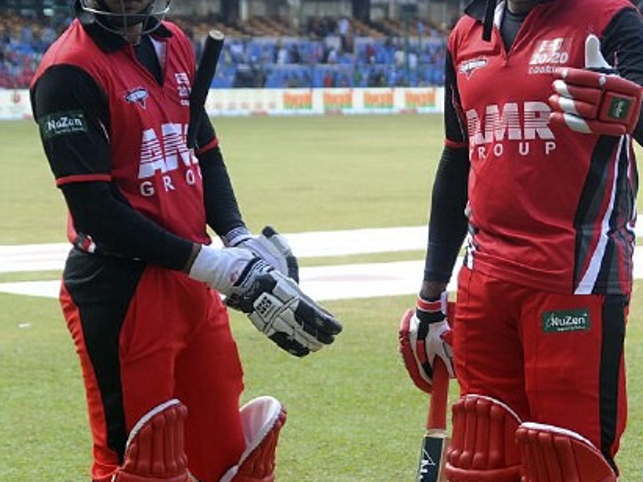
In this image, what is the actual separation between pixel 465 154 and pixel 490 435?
0.87 m

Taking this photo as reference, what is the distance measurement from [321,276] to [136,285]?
8627mm

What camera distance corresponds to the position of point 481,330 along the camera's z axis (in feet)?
14.2

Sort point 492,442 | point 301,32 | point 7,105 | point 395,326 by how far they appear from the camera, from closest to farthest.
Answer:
point 492,442, point 395,326, point 7,105, point 301,32

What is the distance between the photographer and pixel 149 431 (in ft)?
14.3

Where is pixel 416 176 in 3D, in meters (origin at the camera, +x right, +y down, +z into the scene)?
(1.43, -0.97, 23.93)

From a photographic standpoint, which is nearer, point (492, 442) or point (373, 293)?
point (492, 442)

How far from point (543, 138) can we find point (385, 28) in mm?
55979

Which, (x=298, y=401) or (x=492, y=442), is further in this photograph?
(x=298, y=401)

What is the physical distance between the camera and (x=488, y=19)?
176 inches

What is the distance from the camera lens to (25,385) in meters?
8.87

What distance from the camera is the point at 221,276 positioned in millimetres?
4331

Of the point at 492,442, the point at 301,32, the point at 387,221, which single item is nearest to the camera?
the point at 492,442

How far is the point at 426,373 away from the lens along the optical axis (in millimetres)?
4770

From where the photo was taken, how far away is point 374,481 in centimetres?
680

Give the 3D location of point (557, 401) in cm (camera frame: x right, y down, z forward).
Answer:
(61, 42, 414)

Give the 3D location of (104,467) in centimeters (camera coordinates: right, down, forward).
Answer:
(-61, 63, 448)

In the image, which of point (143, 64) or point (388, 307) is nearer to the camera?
point (143, 64)

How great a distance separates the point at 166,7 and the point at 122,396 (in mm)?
1105

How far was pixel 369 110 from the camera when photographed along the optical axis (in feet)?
163

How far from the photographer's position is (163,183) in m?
4.56

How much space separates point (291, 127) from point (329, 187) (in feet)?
58.8

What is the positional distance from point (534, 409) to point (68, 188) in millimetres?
1401
